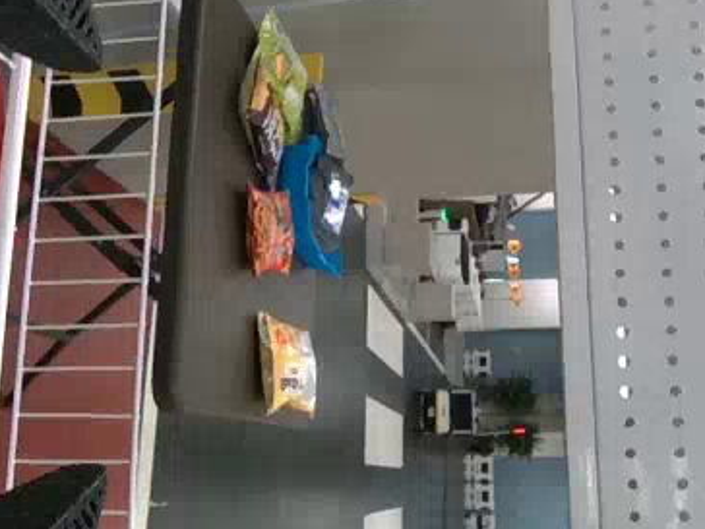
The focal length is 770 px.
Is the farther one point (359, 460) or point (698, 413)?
point (359, 460)

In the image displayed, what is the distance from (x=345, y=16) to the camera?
1.829 m

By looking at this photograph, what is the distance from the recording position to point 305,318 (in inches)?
68.73

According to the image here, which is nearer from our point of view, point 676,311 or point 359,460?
point 676,311

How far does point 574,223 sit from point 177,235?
88.7 cm

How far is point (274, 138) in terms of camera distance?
4.816 feet

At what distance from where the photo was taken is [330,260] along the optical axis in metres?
1.813

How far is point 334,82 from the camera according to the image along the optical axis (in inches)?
72.01

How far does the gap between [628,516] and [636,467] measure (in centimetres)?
2.3

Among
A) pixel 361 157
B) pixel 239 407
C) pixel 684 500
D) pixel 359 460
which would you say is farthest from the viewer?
pixel 359 460

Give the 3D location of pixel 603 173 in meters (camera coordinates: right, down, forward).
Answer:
(0.138, -0.050, 0.411)

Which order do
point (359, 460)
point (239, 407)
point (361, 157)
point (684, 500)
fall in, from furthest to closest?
point (359, 460) → point (361, 157) → point (239, 407) → point (684, 500)

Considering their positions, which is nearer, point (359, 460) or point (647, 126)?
point (647, 126)

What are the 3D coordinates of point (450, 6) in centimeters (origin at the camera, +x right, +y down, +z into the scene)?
(22.7, -59.9, 175.7)

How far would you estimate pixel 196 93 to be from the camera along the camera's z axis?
126.2 cm

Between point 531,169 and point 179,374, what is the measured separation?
138.0cm

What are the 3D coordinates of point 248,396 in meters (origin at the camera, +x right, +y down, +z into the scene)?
(-0.187, 0.241, 1.413)

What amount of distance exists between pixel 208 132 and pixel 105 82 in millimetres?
649

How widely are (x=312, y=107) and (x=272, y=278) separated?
422 millimetres

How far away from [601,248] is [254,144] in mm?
1106

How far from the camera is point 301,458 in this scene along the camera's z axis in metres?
4.417

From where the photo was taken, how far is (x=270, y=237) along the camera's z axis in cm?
144.4

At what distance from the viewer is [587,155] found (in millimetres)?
416
